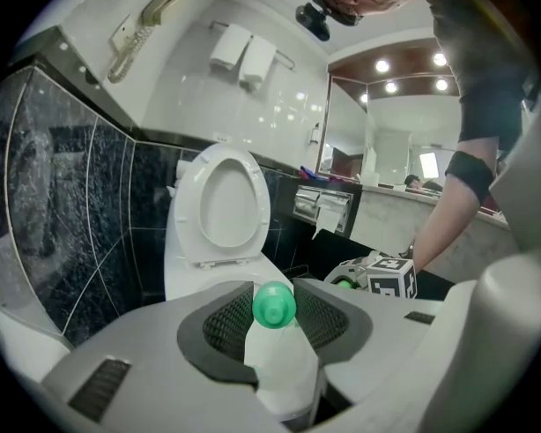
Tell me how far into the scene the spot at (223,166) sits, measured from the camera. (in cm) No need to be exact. approximately 45 centimeters
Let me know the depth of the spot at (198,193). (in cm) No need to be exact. approximately 38 centimeters
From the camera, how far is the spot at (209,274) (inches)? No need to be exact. approximately 16 inches
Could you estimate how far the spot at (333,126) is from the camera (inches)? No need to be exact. approximately 38 inches
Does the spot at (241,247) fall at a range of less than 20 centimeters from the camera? no
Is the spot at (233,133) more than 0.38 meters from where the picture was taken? yes
